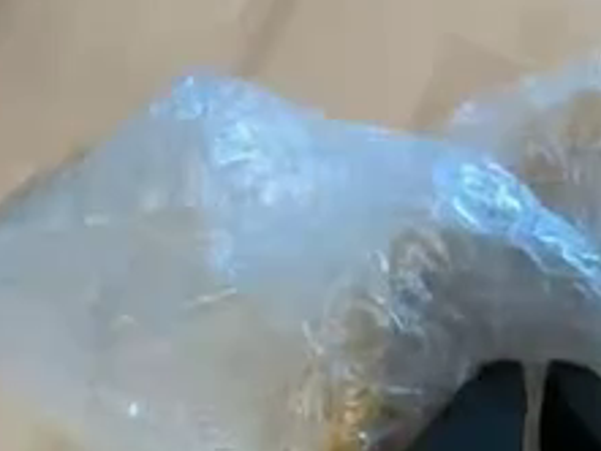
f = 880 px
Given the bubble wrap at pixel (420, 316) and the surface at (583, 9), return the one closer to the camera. the bubble wrap at pixel (420, 316)
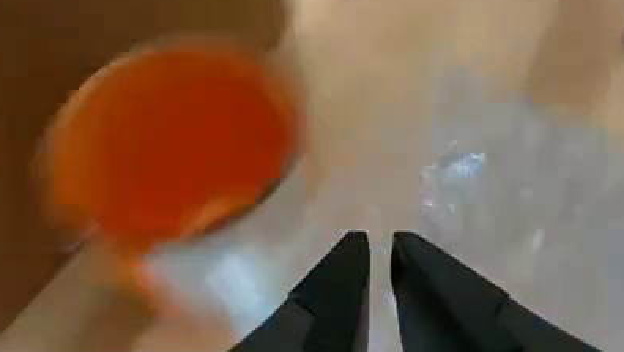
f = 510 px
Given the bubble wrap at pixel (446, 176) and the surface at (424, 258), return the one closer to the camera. the surface at (424, 258)
